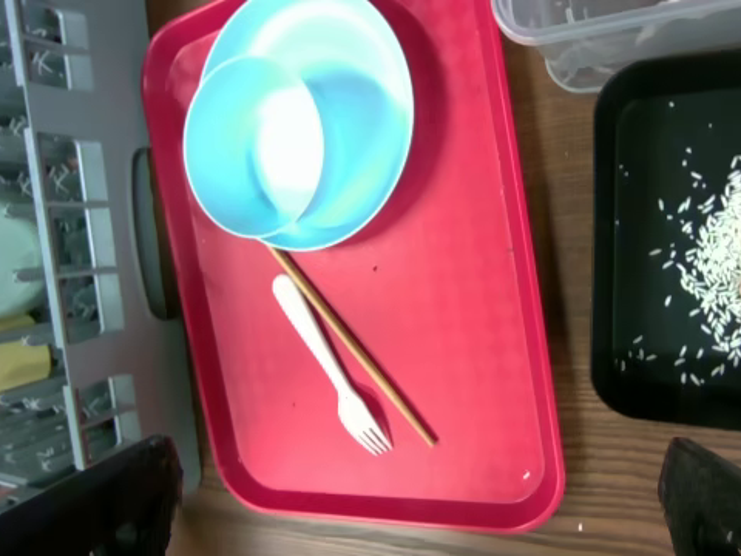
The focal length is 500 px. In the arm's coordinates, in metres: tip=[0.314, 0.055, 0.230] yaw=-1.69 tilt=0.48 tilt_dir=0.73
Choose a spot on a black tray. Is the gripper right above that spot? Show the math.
Black tray: pixel (721, 85)
Where the gripper would land: (559, 291)
Gap right in the image ≈ 0.081 m
Gap up in the image ≈ 0.116 m
Image right, in the arm's axes = (cos(yaw), sin(yaw)) = (cos(-1.69), sin(-1.69)) = (-0.119, -0.993)
Image up, in the arm's axes = (-sin(yaw), cos(yaw)) = (0.993, -0.119)
Move = gap right × image right + gap up × image up = 0.081 × (-0.119, -0.993) + 0.116 × (0.993, -0.119) = (0.106, -0.094) m
Goal = tip + move = (0.314, 0.055) + (0.106, -0.094) = (0.420, -0.039) m
Length of the move = √(0.106² + (-0.094)²) = 0.142 m
Lined up (within 0.02 m)? 0.142 ≥ 0.02, so no
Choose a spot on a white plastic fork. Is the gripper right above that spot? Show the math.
White plastic fork: pixel (357, 419)
Where the gripper would land: (559, 291)
Gap right in the image ≈ -0.142 m
Gap up in the image ≈ -0.105 m
Image right, in the arm's axes = (cos(yaw), sin(yaw)) = (cos(-1.69), sin(-1.69)) = (-0.119, -0.993)
Image up, in the arm's axes = (-sin(yaw), cos(yaw)) = (0.993, -0.119)
Move = gap right × image right + gap up × image up = -0.142 × (-0.119, -0.993) + (-0.105) × (0.993, -0.119) = (-0.087, 0.154) m
Goal = tip + move = (0.314, 0.055) + (-0.087, 0.154) = (0.227, 0.209) m
Length of the move = √((-0.087)² + 0.154²) = 0.177 m
Lined up (within 0.02 m)? 0.177 ≥ 0.02, so no
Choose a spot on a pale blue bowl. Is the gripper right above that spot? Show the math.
Pale blue bowl: pixel (255, 138)
Where the gripper would land: (559, 291)
Gap right in the image ≈ -0.227 m
Gap up in the image ≈ 0.105 m
Image right, in the arm's axes = (cos(yaw), sin(yaw)) = (cos(-1.69), sin(-1.69)) = (-0.119, -0.993)
Image up, in the arm's axes = (-sin(yaw), cos(yaw)) = (0.993, -0.119)
Move = gap right × image right + gap up × image up = -0.227 × (-0.119, -0.993) + 0.105 × (0.993, -0.119) = (0.131, 0.213) m
Goal = tip + move = (0.314, 0.055) + (0.131, 0.213) = (0.445, 0.268) m
Length of the move = √(0.131² + 0.213²) = 0.250 m
Lined up (within 0.02 m)? 0.250 ≥ 0.02, so no
